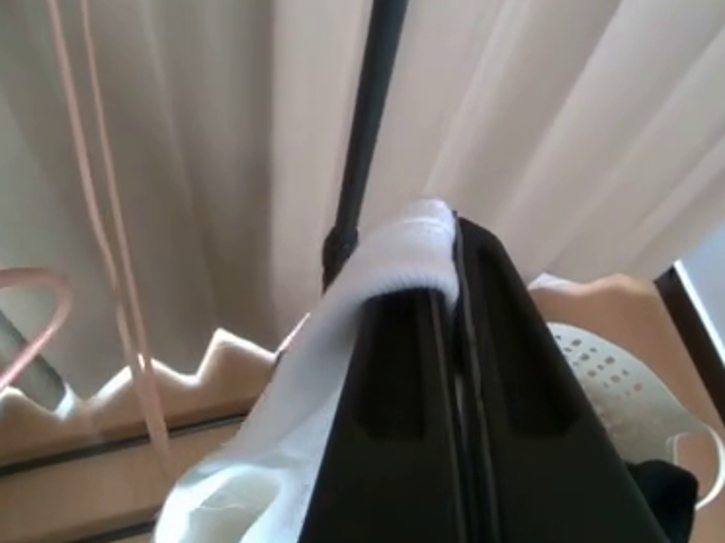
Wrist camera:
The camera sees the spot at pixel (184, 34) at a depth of 643 mm.
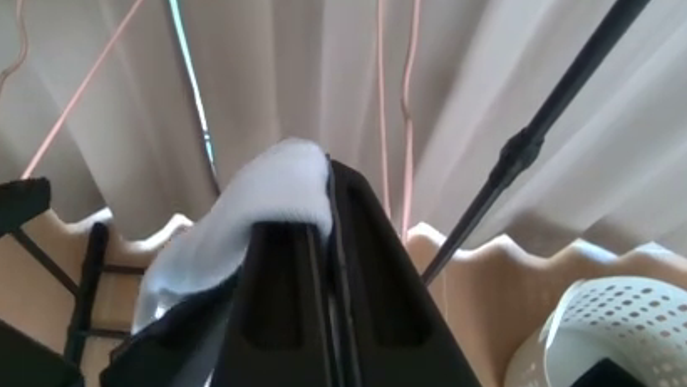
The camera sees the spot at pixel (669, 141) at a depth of 983 mm.
